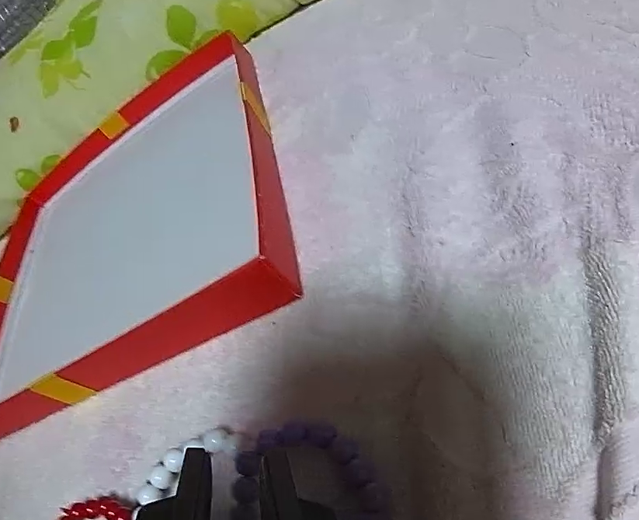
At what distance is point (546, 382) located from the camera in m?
0.13

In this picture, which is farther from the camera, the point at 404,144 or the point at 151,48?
the point at 151,48

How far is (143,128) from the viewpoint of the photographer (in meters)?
0.39

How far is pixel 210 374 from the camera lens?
7.73 inches

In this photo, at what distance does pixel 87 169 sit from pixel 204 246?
24.0cm

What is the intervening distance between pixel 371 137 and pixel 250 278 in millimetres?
106

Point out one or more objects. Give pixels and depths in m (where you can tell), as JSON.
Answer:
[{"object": "blanket", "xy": [570, 177], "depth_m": 0.172}, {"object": "purple bead bracelet", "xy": [366, 480]}]

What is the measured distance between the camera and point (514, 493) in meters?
0.12

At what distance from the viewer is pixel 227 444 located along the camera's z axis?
16.9 centimetres

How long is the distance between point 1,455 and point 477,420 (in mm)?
292

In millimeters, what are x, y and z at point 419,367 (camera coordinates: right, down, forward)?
(34, 35, 155)

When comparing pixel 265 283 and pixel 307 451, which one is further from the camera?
pixel 265 283

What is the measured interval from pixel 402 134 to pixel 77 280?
23.1 centimetres

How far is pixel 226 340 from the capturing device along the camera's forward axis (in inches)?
7.98

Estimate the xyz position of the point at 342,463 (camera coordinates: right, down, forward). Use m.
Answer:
(0.009, 0.065, 0.145)

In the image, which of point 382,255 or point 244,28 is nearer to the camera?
point 382,255

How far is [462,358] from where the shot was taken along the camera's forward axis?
0.15 metres

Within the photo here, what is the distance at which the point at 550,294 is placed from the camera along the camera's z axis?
148 millimetres
